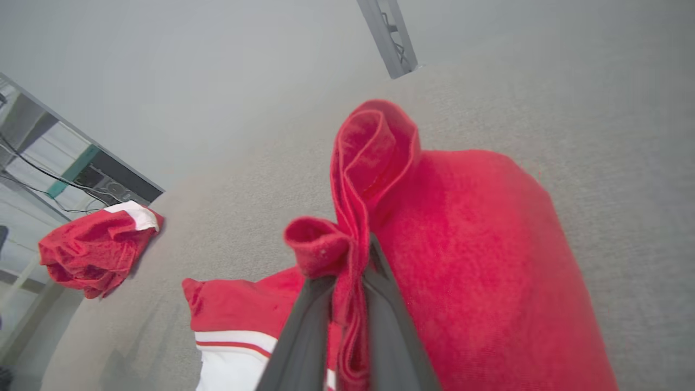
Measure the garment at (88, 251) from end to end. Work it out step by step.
True size ≈ 14.8 cm
Edge pixels: (64, 286), (123, 203)
Size in pixels = √((123 - 64)² + (286 - 203)²) = 102 px
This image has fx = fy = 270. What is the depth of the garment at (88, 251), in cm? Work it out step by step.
Distance from the camera = focal length · true size / size in pixels = 270 · 14.8 / 102 = 39.2 cm
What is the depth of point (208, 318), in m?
0.206
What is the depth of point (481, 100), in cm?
23.6
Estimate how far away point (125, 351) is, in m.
0.297
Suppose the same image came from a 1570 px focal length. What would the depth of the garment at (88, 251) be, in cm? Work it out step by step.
Distance from the camera = focal length · true size / size in pixels = 1570 · 14.8 / 102 = 227.8 cm
